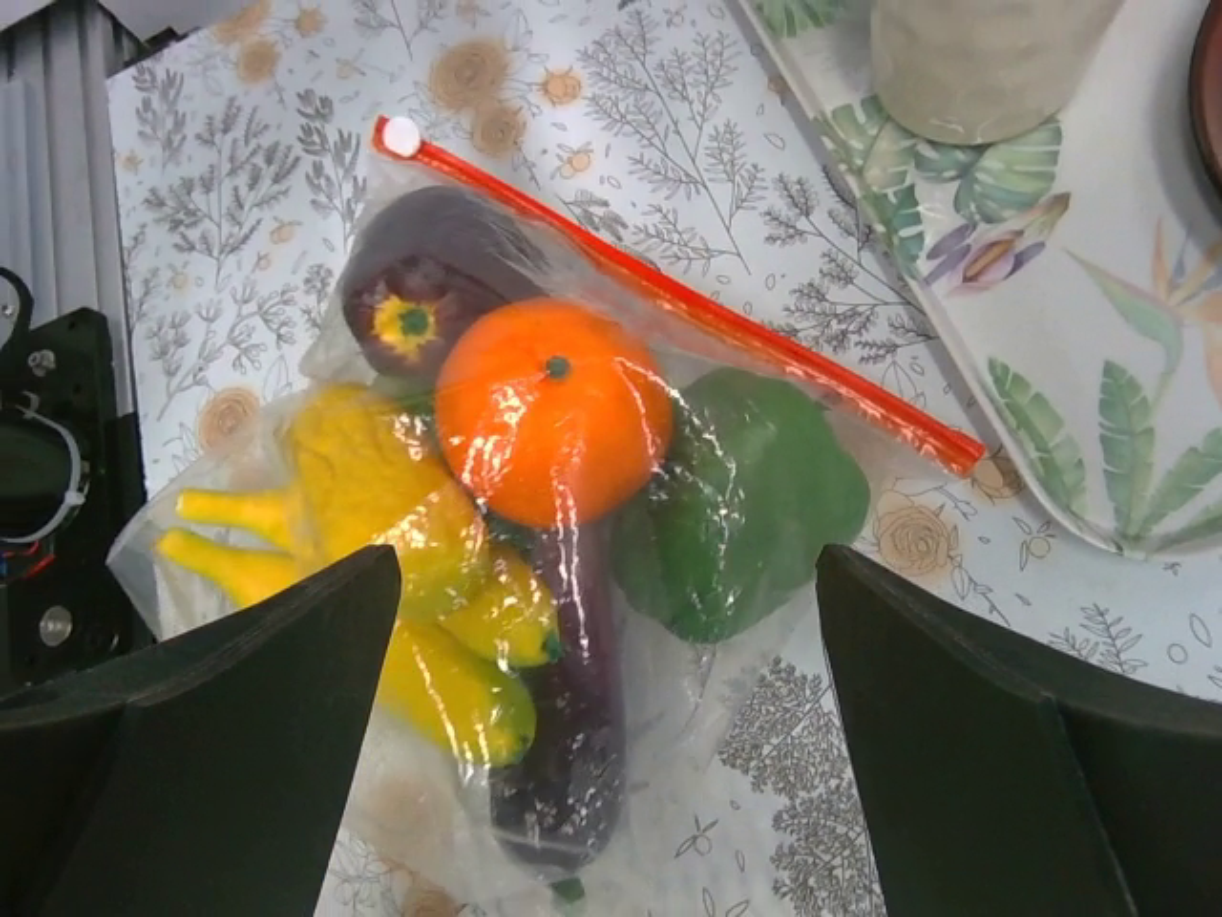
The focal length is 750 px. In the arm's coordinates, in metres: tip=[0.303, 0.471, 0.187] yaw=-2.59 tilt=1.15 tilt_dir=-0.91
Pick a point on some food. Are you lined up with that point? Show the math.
Food: pixel (554, 400)
Spot straight below the gripper: (681, 604)
Offset right in the picture ~ -0.029 m
Offset up in the picture ~ 0.054 m
Picture right, in the arm's axes = (cos(yaw), sin(yaw)) = (cos(-2.59), sin(-2.59)) = (-0.852, -0.524)
Picture up, in the arm's axes = (-sin(yaw), cos(yaw)) = (0.524, -0.852)
Move = offset right * picture right + offset up * picture up = -0.029 * (-0.852, -0.524) + 0.054 * (0.524, -0.852) = (0.053, -0.031) m
Target = tip + move = (0.303, 0.471) + (0.053, -0.031) = (0.356, 0.440) m
Distance to move = sqrt(0.053**2 + (-0.031)**2) = 0.061 m
Lined up (within 0.02 m)? 0.061 >= 0.02, so no
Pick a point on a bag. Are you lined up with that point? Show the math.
Bag: pixel (608, 472)
Spot straight below the gripper: (681, 604)
Offset right in the picture ~ -0.017 m
Offset up in the picture ~ 0.037 m
Picture right, in the arm's axes = (cos(yaw), sin(yaw)) = (cos(-2.59), sin(-2.59)) = (-0.852, -0.524)
Picture up, in the arm's axes = (-sin(yaw), cos(yaw)) = (0.524, -0.852)
Move = offset right * picture right + offset up * picture up = -0.017 * (-0.852, -0.524) + 0.037 * (0.524, -0.852) = (0.034, -0.023) m
Target = tip + move = (0.303, 0.471) + (0.034, -0.023) = (0.337, 0.448) m
Distance to move = sqrt(0.034**2 + (-0.023)**2) = 0.041 m
Lined up (within 0.02 m)? 0.041 >= 0.02, so no
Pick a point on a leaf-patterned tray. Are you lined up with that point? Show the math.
Leaf-patterned tray: pixel (1058, 249)
Spot straight below the gripper: (681, 604)
Offset right in the picture ~ 0.144 m
Offset up in the picture ~ 0.138 m
Picture right, in the arm's axes = (cos(yaw), sin(yaw)) = (cos(-2.59), sin(-2.59)) = (-0.852, -0.524)
Picture up, in the arm's axes = (-sin(yaw), cos(yaw)) = (0.524, -0.852)
Move = offset right * picture right + offset up * picture up = 0.144 * (-0.852, -0.524) + 0.138 * (0.524, -0.852) = (-0.050, -0.193) m
Target = tip + move = (0.303, 0.471) + (-0.050, -0.193) = (0.253, 0.278) m
Distance to move = sqrt((-0.050)**2 + (-0.193)**2) = 0.199 m
Lined up (within 0.02 m)? 0.199 >= 0.02, so no
